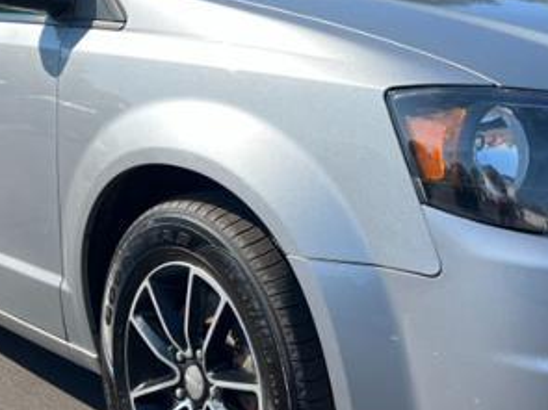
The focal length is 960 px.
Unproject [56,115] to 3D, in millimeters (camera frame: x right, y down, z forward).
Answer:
(-560, -230, 2483)

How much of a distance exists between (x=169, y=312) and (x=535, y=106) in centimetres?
101

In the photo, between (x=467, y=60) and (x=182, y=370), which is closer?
(x=467, y=60)

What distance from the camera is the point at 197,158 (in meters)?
2.05

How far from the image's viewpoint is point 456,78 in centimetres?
176

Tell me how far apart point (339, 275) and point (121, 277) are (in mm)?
714

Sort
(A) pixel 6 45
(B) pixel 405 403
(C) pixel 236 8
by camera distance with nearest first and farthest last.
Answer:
(B) pixel 405 403 → (C) pixel 236 8 → (A) pixel 6 45

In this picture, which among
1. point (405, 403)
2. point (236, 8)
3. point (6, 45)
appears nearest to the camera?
point (405, 403)

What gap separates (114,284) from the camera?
2342 millimetres

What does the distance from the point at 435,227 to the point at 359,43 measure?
0.43 m

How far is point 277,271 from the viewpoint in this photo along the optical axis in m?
1.92

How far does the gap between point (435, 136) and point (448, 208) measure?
0.14 m

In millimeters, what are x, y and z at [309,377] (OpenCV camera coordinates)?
(69, 334, 1877)

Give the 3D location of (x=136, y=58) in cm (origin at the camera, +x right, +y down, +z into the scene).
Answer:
(-32, -35, 226)

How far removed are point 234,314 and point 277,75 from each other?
529mm

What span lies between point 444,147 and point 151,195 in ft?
2.98

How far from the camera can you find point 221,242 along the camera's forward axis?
2.01 m

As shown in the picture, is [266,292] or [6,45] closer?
[266,292]

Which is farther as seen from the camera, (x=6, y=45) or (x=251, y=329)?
(x=6, y=45)

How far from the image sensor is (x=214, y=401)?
7.29 ft

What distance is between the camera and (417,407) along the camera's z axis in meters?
1.74

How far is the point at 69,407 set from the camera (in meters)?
3.18

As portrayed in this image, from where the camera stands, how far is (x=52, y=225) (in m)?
2.56
